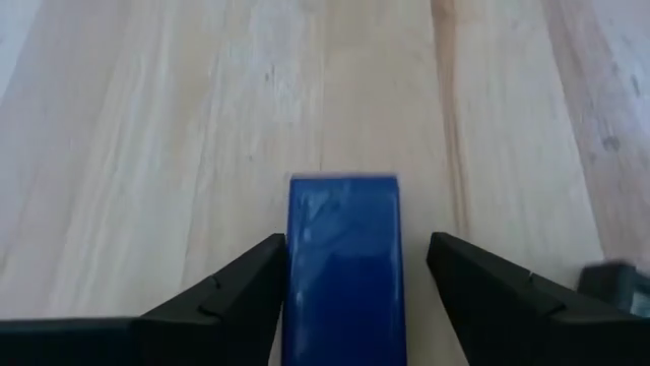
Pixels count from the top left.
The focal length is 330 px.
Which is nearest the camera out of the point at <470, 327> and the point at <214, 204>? The point at <470, 327>.
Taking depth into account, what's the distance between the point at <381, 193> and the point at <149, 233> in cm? 8.1 centimetres.
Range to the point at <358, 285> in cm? 9.3 centimetres.
